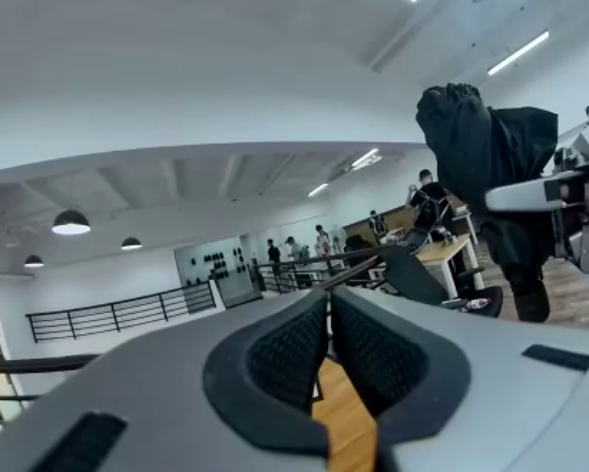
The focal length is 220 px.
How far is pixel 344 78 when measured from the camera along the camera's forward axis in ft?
7.103

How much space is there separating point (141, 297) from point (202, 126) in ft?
20.930

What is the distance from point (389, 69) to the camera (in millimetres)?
2603

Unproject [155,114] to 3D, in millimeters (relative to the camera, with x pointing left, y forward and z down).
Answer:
(1010, 1244, -798)

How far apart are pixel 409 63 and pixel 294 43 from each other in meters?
2.081

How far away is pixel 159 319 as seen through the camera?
5.997 metres

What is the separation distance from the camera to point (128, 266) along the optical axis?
5870mm

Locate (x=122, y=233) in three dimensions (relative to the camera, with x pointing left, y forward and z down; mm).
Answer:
(4915, 5517, 131)

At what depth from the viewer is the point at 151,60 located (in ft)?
4.073

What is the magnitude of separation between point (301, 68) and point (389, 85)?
1644mm

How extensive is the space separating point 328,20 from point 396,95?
1.545 m

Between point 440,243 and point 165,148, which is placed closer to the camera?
point 165,148

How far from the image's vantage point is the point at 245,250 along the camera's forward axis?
7702 millimetres

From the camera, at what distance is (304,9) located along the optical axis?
156.3 centimetres

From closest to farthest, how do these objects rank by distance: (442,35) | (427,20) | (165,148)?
(165,148), (427,20), (442,35)

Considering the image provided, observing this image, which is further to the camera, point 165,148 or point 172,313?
point 172,313

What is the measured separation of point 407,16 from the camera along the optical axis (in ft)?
5.364
